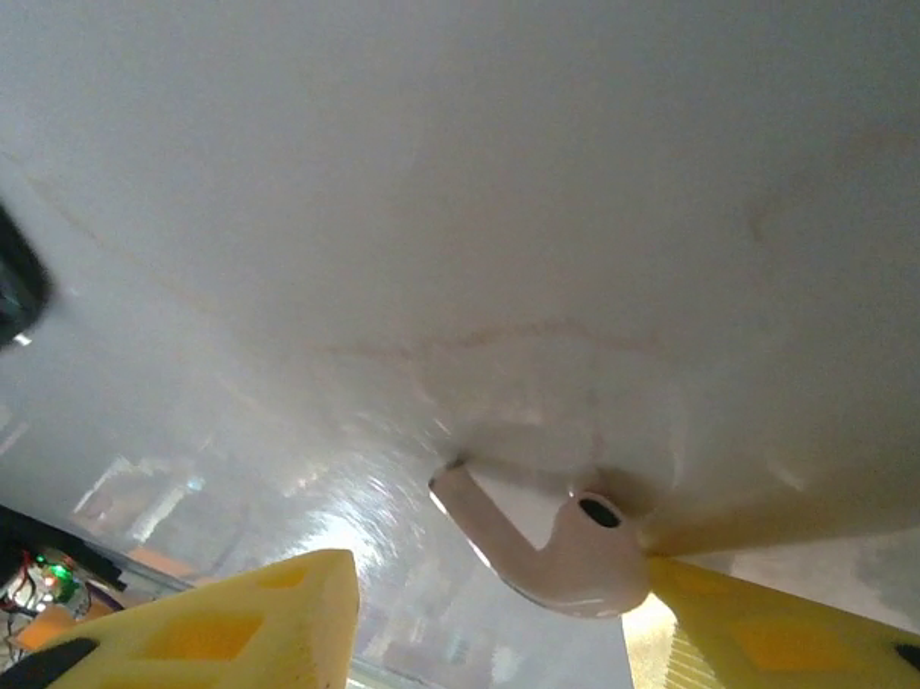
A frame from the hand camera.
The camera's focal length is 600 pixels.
(1) gripper cam: up or down to line up with the pale pink earbud?
Solution: up
(2) Work out how far the pale pink earbud is from the camera's viewpoint.
Solution: approximately 7.7 centimetres
(3) Sideways distance, fingertips to the pale pink earbud?
Solution: right by 1.2 centimetres
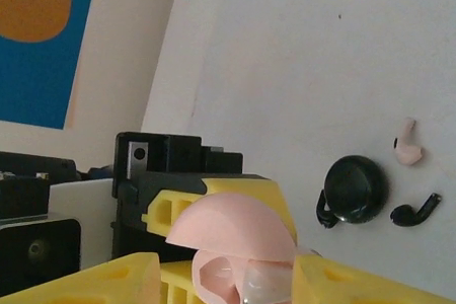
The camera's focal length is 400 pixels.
(4) Work out how far the black earbud at (403,215) is from the camera's viewpoint.
Solution: approximately 25.5 centimetres
(5) Sideways distance, fingertips to the pale pink earbud at (408,153)?
Solution: right by 12.1 centimetres
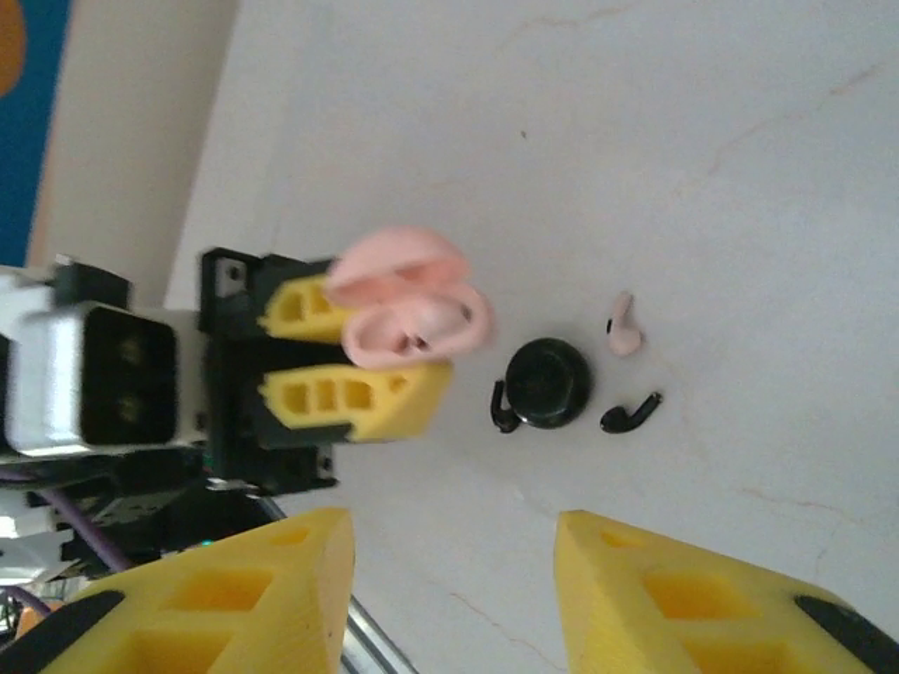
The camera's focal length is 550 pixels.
(6) Work out how far the black earbud at (615,421) is from the camera's viewpoint.
Solution: approximately 27.3 centimetres
(7) Sideways distance, fingertips to the black earbud at (615,421)?
Solution: right by 8.1 centimetres
